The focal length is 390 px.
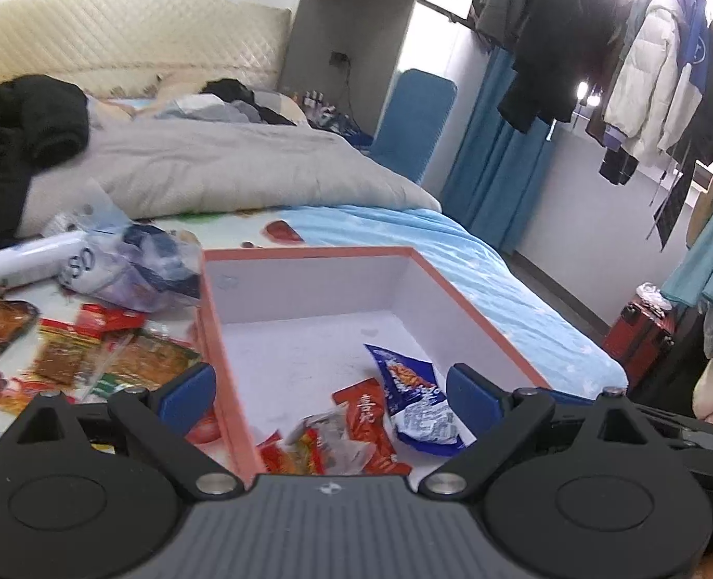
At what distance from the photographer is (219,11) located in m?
1.448

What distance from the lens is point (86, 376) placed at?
0.361m

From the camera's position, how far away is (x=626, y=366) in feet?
4.537

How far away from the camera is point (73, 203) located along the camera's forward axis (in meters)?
0.524

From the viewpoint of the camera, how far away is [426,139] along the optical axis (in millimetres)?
1724

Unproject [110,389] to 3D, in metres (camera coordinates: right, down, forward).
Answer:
(-0.260, 0.109, 0.346)

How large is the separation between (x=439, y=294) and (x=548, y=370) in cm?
26.5

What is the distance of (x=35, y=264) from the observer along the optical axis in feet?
1.362

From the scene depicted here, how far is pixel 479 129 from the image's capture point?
2262mm

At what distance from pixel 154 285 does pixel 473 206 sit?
228.6cm

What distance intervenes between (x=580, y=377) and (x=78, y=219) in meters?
0.921

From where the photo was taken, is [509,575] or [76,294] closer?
[509,575]

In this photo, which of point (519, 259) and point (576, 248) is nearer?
point (576, 248)

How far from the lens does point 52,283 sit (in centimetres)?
44.8

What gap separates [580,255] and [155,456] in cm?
240.7

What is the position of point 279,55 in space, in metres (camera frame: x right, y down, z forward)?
(-0.395, -1.242, 1.768)

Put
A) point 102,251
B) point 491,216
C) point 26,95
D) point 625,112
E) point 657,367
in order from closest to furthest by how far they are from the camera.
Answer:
point 102,251 → point 26,95 → point 625,112 → point 657,367 → point 491,216
